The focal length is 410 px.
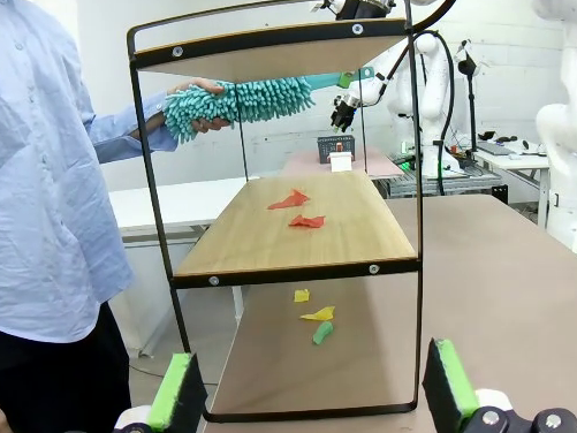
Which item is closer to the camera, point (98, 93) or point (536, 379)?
point (536, 379)

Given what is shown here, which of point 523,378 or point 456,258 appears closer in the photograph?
point 523,378

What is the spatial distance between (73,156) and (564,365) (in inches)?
26.70

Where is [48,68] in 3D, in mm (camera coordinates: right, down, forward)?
(-332, -212, 491)

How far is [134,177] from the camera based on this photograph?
2131mm

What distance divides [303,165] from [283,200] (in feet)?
5.87

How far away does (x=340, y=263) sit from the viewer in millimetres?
318

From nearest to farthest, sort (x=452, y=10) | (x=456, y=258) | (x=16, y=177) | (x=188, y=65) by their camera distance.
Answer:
(x=188, y=65) → (x=16, y=177) → (x=456, y=258) → (x=452, y=10)

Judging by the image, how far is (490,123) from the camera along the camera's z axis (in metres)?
3.34

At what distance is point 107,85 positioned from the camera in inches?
75.08

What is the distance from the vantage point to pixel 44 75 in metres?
0.48

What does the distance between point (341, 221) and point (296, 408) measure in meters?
0.19

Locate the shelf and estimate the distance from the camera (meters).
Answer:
(291, 226), 0.421 meters

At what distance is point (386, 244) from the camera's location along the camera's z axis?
0.34 m

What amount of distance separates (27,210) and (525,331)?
62.4 cm

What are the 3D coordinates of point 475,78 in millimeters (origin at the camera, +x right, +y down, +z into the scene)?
(1609, -1216, 3240)

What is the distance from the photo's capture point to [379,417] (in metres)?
0.35

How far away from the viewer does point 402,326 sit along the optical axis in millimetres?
504
